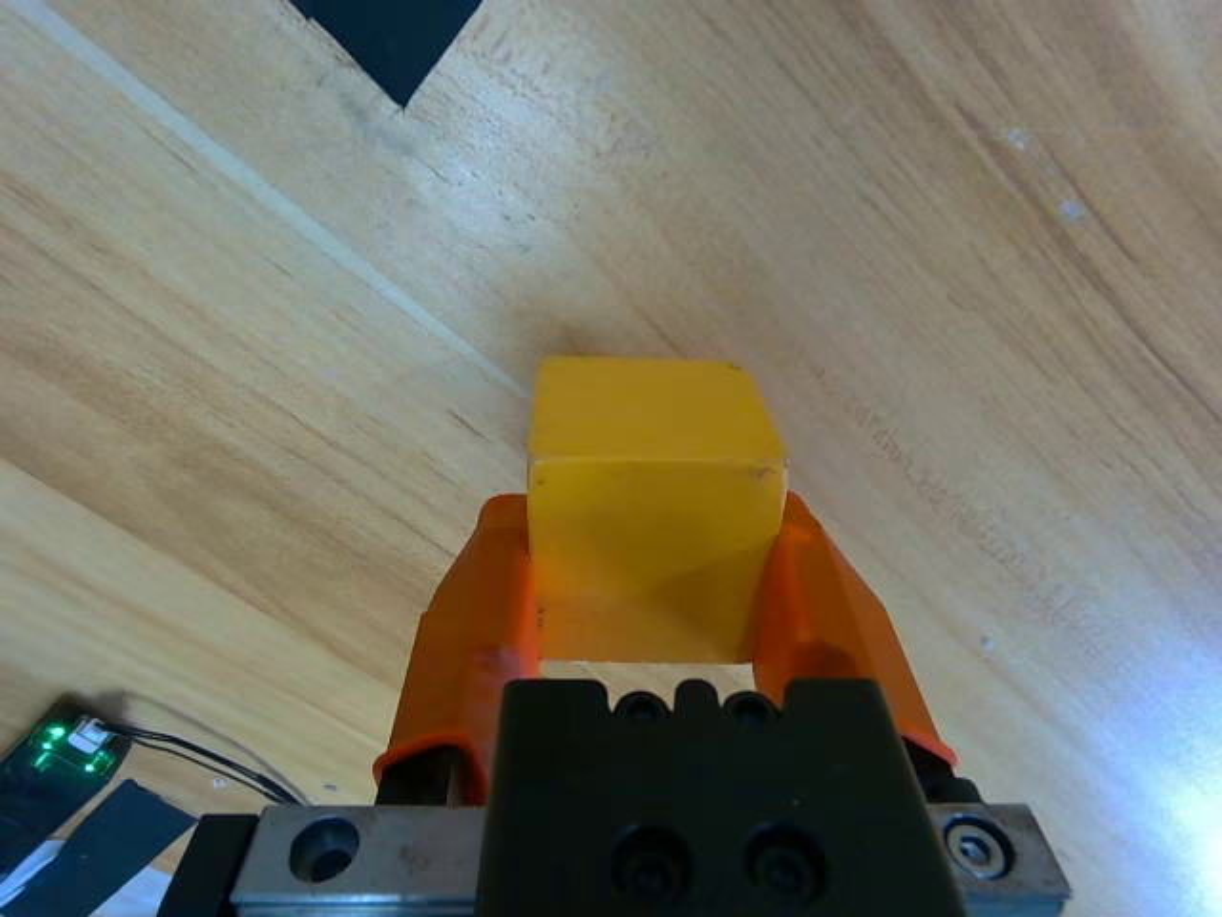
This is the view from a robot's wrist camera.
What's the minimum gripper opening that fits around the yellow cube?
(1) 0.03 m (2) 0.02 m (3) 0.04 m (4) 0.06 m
3

